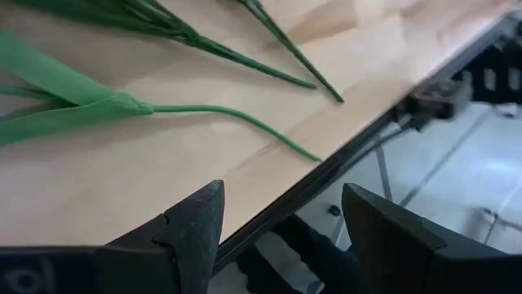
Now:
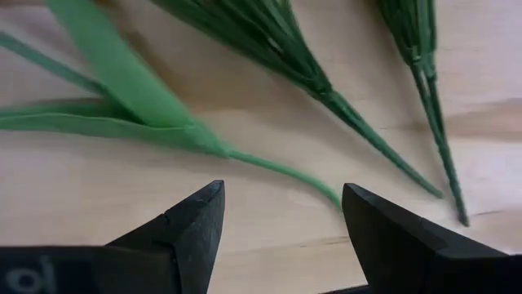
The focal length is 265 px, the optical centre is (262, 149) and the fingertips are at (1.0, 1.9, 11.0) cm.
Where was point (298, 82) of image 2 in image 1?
[171, 36]
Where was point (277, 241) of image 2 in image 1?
[224, 168]
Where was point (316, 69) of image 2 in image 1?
[180, 24]
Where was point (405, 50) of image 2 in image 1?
out of view
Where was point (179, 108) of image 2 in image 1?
[99, 84]
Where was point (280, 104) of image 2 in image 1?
[169, 60]
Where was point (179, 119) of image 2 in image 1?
[103, 93]
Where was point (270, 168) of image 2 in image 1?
[189, 111]
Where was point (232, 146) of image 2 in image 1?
[152, 102]
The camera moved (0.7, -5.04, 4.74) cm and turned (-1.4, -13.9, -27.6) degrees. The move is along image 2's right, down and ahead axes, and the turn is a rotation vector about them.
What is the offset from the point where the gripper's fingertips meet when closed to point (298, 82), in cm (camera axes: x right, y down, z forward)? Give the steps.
Match in image 1: (171, 36)
Lens distortion: small
Without the rotation = (171, 36) rotated by (1.4, 13.9, 27.6) degrees = (298, 18)
Disparity in y = 18 − 82 = -64 px
Pixels from centre = 18 − 149 = -131 px
Depth = (focal length × move down − pixels from centre × move ahead) ÷ disparity = (265 × (-5.04) − (-131) × 4.74) ÷ (-64) = (-1335.6 − (-620.94)) ÷ (-64) = -714.66 ÷ (-64) = 11.2 cm
Right of the camera = (x − centre x) × depth ÷ focal length = (298 − 262) × 11.2 ÷ 265 = 1.5 cm
Down from the camera = (y − centre y) × depth ÷ focal length = (82 − 149) × 11.2 ÷ 265 = -2.8 cm
From the fingertips = (right, down, depth) − fingertips = (1.5, -2.8, 11.2) − (1.0, 1.9, 11.0) = (0.5, -4.7, 0.2) cm
Would the fingertips close on that exact spot? no
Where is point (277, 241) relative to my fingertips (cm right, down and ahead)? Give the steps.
Match in image 1: (224, 168)
Lens distortion: small
Without the rotation = (224, 168) rotated by (1.4, 13.9, 27.6) degrees = (283, 157)
Disparity in y = 157 − 241 = -84 px
Pixels from centre = 157 − 149 = 8 px
Depth = (focal length × move down − pixels from centre × move ahead) ÷ disparity = (265 × (-5.04) − 8 × 4.74) ÷ (-84) = (-1335.6 − 37.92) ÷ (-84) = -1373.52 ÷ (-84) = 16.4 cm
Right of the camera = (x − centre x) × depth ÷ focal length = (277 − 262) × 16.4 ÷ 265 = 0.9 cm
Down from the camera = (y − centre y) × depth ÷ focal length = (241 − 149) × 16.4 ÷ 265 = 5.7 cm
From the fingertips = (right, down, depth) − fingertips = (0.9, 5.7, 16.4) − (1.0, 1.9, 11.0) = (-0.1, 3.8, 5.4) cm
Would the fingertips close on that exact spot? no
